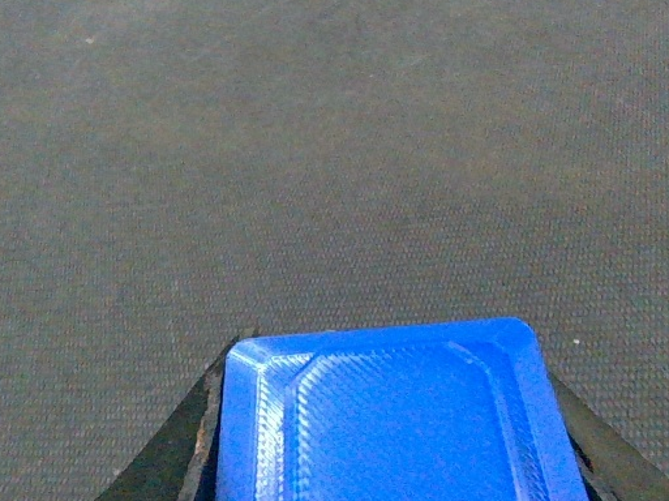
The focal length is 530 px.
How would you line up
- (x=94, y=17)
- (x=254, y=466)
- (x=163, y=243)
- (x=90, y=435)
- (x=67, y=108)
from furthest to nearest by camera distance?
(x=94, y=17)
(x=67, y=108)
(x=163, y=243)
(x=90, y=435)
(x=254, y=466)

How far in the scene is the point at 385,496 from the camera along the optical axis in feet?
0.216

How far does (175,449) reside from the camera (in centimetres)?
6.9

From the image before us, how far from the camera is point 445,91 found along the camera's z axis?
230 millimetres

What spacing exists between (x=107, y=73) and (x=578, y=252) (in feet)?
0.845

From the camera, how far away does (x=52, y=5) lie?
0.369m

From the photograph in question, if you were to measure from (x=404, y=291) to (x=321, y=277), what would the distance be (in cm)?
2.8

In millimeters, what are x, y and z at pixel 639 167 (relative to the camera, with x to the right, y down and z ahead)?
(108, -29, 185)

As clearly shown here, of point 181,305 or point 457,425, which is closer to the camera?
point 457,425

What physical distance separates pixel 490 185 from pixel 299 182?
0.238 feet

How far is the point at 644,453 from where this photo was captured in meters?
0.128

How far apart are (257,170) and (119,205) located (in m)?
0.059

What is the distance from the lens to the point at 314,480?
2.61 inches

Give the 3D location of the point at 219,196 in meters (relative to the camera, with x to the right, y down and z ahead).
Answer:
(-0.046, -0.022, 0.210)

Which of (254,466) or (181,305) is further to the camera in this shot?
(181,305)

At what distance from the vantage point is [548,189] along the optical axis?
185mm

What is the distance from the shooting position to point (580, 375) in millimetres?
142

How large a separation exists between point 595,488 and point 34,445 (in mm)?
154

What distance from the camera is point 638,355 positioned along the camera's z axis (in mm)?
143

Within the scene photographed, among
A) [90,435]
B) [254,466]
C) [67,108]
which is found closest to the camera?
[254,466]

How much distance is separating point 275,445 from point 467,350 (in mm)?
29

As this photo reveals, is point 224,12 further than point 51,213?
Yes

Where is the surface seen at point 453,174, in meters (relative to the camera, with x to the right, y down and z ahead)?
(0.044, -0.029, 0.197)
